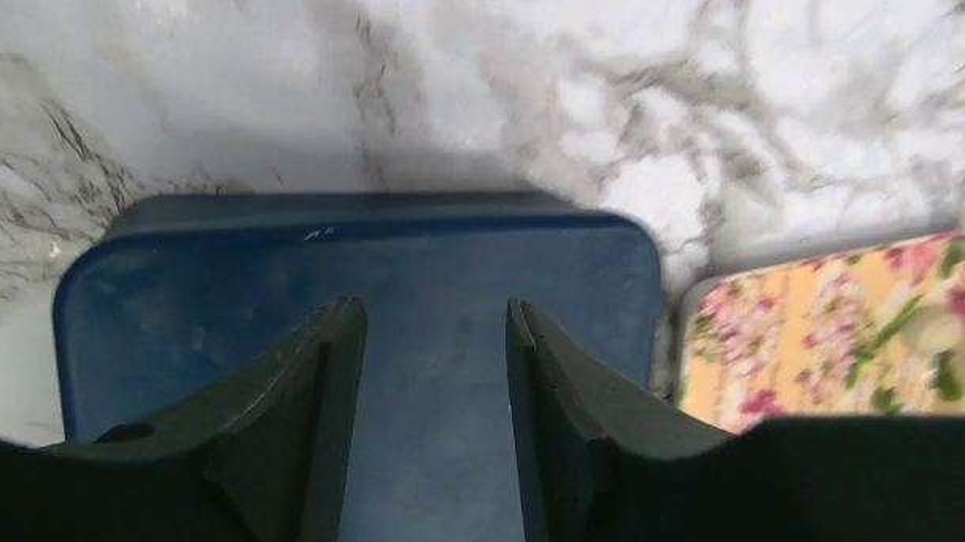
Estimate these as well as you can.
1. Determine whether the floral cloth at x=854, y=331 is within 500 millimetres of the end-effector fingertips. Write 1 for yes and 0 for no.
1
